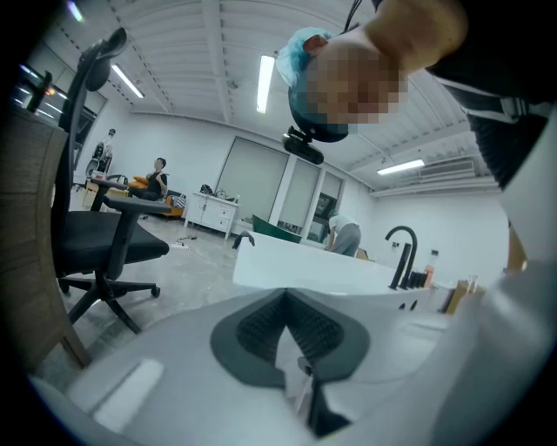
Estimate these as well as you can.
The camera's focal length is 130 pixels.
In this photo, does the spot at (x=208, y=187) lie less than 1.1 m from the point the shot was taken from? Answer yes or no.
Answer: No.
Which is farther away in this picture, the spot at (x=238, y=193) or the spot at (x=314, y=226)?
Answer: spot at (x=314, y=226)
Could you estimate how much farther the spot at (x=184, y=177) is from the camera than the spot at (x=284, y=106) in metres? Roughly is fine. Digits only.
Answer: 0.7
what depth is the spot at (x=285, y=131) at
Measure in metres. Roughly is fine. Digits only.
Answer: 2.7
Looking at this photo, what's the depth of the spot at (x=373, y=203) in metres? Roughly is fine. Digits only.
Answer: 3.8
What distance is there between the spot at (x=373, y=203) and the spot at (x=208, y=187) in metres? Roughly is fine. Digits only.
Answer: 4.7
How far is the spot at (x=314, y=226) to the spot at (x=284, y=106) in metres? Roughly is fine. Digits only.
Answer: 2.9
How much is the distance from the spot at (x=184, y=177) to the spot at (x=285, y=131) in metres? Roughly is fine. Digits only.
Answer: 2.6
